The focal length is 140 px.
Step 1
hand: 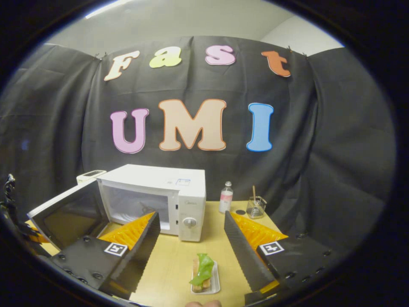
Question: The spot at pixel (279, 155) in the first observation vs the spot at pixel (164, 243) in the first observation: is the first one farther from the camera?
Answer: yes

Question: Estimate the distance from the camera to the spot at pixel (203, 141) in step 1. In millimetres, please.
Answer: 711

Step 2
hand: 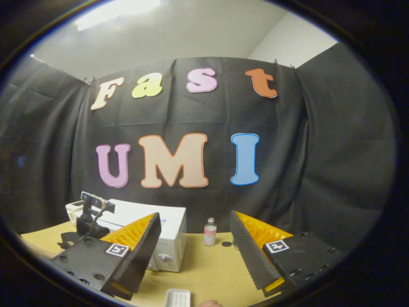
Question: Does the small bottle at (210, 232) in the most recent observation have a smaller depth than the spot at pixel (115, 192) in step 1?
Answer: no

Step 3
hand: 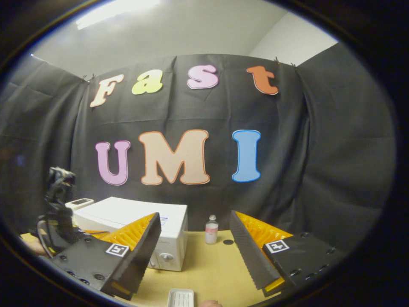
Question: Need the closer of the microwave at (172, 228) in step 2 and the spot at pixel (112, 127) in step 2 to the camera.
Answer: microwave at (172, 228) in step 2

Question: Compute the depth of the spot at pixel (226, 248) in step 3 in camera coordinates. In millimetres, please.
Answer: 487

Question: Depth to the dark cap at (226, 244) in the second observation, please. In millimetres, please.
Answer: 540

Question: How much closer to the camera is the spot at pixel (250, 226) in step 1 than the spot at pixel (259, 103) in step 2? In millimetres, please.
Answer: 589

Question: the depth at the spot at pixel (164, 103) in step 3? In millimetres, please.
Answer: 696

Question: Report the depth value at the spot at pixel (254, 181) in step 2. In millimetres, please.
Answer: 681

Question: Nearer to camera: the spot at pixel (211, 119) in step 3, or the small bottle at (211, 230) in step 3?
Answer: small bottle at (211, 230) in step 3

